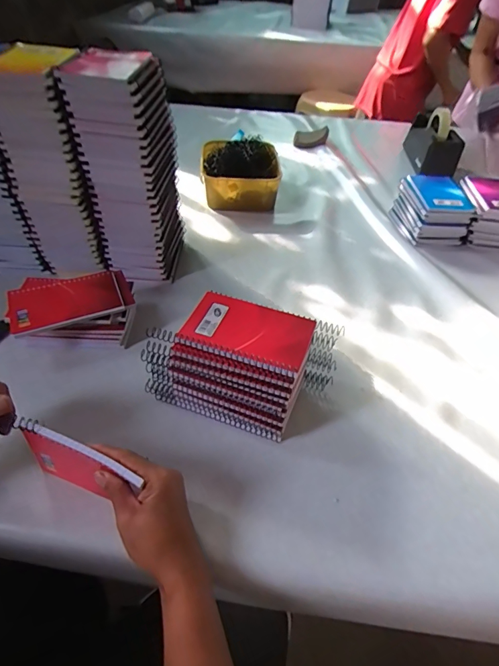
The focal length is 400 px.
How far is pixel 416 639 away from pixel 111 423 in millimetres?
844

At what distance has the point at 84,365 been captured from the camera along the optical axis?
51.2 cm

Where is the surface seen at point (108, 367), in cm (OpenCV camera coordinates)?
(-17.8, 4.4, 51.0)

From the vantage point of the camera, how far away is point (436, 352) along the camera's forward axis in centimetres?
55.7

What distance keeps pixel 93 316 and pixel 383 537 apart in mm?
408

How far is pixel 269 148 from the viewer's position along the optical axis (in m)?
0.840

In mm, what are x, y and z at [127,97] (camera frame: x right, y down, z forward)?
(-138, -264, 452)

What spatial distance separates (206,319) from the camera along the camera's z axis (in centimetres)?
42.7

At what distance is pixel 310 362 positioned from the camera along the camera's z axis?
0.477m

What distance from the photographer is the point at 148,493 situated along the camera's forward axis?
334 millimetres

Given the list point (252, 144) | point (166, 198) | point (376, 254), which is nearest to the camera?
point (166, 198)

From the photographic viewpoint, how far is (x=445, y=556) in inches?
14.78

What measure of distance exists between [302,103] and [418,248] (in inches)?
65.61

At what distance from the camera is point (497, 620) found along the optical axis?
352mm

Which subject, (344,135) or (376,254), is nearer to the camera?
(376,254)

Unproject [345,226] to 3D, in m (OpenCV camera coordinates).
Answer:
(0.187, -0.206, 0.780)

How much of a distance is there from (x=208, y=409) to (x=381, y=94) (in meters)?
1.713

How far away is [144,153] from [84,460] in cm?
36.4

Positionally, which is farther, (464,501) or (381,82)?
(381,82)

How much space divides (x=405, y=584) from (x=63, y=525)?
321mm

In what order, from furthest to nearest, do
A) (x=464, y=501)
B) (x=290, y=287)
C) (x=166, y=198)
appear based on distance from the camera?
(x=290, y=287) → (x=166, y=198) → (x=464, y=501)

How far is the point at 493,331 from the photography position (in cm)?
58.4
